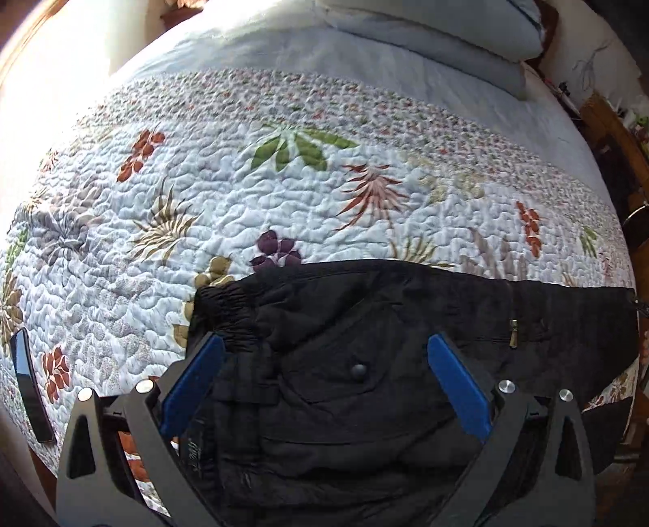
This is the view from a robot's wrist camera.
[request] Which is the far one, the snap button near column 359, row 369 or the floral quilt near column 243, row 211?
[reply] Looks like the floral quilt.
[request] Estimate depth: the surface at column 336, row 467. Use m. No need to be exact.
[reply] Close to 0.14 m.
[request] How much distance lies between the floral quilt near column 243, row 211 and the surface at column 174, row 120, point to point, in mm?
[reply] Close to 215 mm.
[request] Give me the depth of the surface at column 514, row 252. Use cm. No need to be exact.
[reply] Roughly 28 cm from the viewpoint.
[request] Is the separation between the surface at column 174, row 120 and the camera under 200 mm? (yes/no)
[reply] No.
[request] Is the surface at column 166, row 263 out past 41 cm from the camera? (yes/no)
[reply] No.
